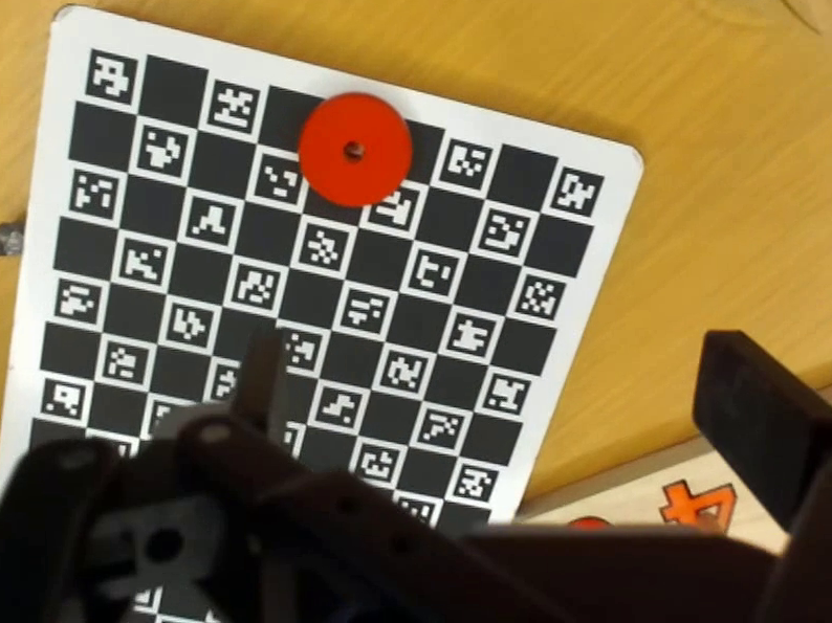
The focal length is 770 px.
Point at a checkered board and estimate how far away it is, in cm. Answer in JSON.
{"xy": [428, 289], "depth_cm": 27.4}
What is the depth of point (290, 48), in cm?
26.1
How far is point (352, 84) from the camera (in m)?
0.25
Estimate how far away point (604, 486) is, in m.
0.30
